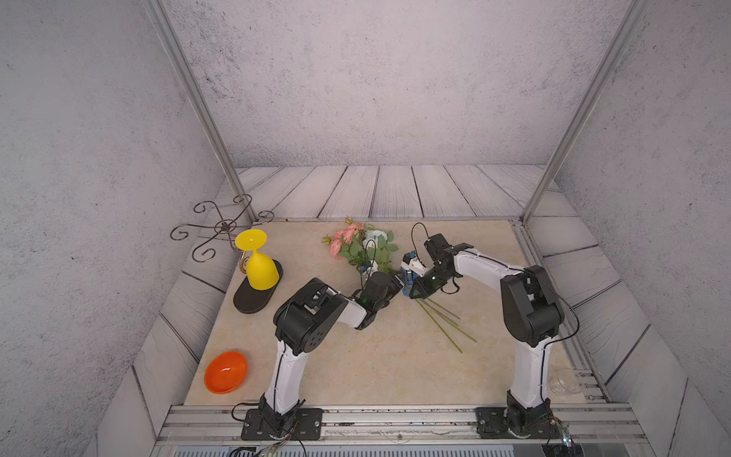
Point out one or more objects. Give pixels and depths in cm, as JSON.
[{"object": "curly metal wire stand", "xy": [242, 202], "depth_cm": 117.6}, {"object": "orange plastic bowl", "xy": [225, 371], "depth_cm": 81.7}, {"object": "clear plastic cup", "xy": [568, 381], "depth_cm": 81.2}, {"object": "aluminium rail front frame", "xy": [593, 425], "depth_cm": 75.5}, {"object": "black oval tray", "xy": [245, 298], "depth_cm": 97.3}, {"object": "yellow plastic goblet", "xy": [263, 275], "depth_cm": 78.3}]
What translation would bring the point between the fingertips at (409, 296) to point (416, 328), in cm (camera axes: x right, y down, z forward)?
1.9, 9.9, -1.3
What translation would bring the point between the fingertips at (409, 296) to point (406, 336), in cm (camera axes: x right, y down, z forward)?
-1.4, 11.8, -3.8
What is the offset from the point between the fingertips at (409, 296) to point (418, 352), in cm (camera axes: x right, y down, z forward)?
1.8, 15.4, -7.5
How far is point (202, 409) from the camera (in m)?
0.776
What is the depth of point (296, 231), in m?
1.216
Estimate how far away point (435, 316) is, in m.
0.895
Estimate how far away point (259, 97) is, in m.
0.894
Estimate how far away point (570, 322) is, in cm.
97.7
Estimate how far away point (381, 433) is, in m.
0.736
